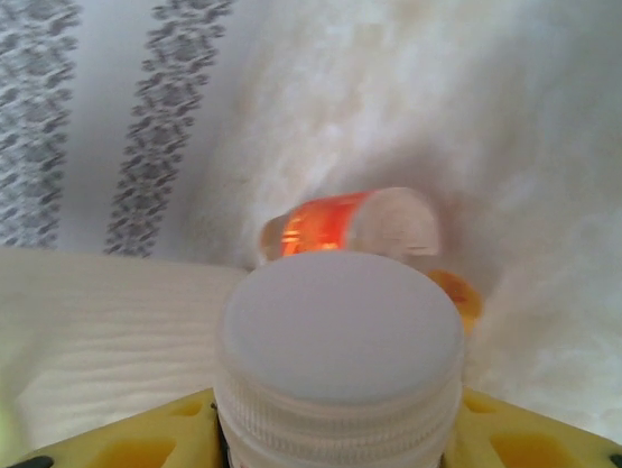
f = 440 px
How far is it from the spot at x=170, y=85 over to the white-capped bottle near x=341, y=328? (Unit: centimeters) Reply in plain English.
Best guess: 50.4 cm.
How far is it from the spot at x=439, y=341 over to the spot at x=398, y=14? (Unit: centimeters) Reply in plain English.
Best guess: 26.8 cm.
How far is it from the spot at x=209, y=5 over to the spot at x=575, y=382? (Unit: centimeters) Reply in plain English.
Best guess: 45.5 cm.
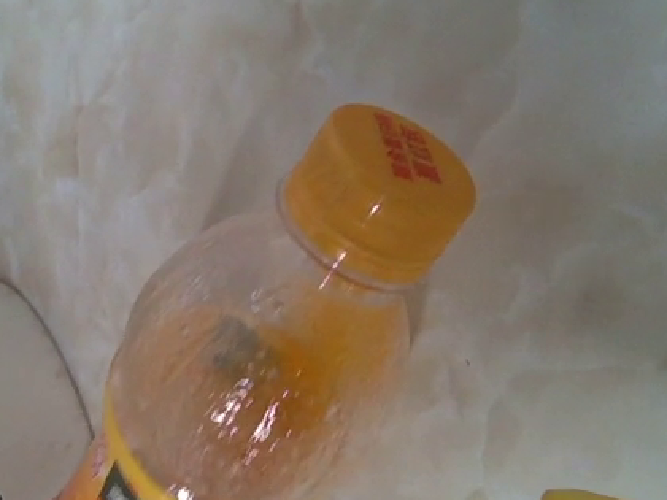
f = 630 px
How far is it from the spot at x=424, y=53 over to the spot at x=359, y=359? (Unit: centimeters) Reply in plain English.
Best guess: 6.8 cm.
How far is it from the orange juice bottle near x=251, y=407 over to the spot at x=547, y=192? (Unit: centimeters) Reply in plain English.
Best guess: 7.3 cm.
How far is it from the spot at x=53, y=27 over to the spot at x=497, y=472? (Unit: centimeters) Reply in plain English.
Best guess: 24.0 cm.
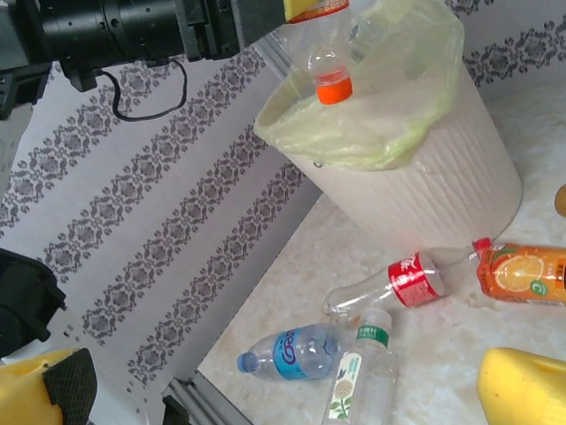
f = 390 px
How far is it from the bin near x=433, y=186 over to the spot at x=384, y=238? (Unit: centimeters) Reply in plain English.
Best guess: 11.9 cm.
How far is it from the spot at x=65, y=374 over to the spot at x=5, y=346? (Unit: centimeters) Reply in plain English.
Best guess: 37.3 cm.
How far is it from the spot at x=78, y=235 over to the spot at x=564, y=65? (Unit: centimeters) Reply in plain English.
Best guess: 89.5 cm.
